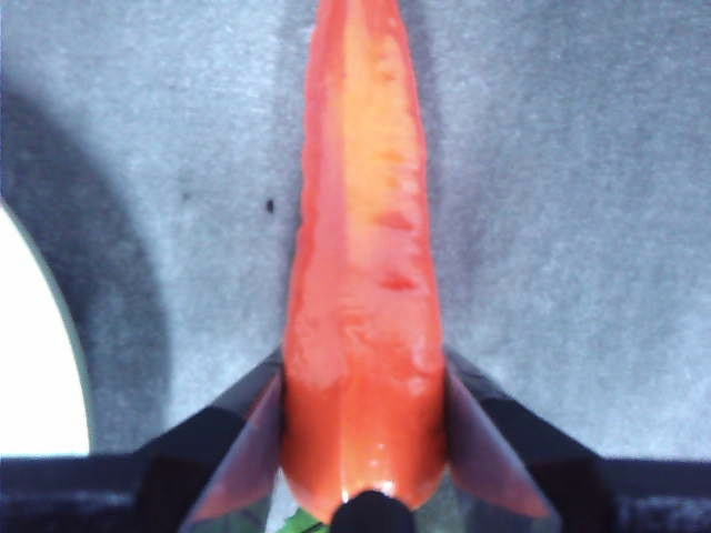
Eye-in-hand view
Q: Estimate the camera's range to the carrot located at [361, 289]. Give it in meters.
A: about 0.11 m
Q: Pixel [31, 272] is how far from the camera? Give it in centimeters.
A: about 12 cm
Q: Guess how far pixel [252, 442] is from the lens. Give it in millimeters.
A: about 97 mm
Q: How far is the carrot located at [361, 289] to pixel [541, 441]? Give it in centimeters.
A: about 4 cm
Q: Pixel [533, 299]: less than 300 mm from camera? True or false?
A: true
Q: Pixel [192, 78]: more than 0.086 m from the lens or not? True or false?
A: true
